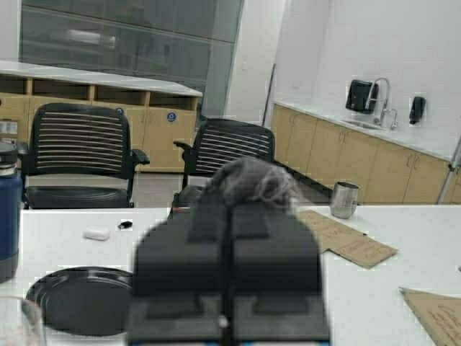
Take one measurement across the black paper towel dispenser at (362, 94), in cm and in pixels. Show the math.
Real size ≈ 27.4 cm
Edge pixels: (358, 111), (366, 82)
Size in the image = √((366 − 358)² + (111 − 82)²) = 30 px
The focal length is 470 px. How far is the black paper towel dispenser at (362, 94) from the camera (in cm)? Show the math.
Distance from the camera = focal length × real size ÷ size in the image = 470 × 27.4 ÷ 30 = 429.3 cm
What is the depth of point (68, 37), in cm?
532.1
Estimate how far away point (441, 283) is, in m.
1.102
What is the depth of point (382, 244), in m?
1.263
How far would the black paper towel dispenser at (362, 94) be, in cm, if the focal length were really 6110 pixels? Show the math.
Distance from the camera = focal length × real size ÷ size in the image = 6110 × 27.4 ÷ 30 = 5580.5 cm
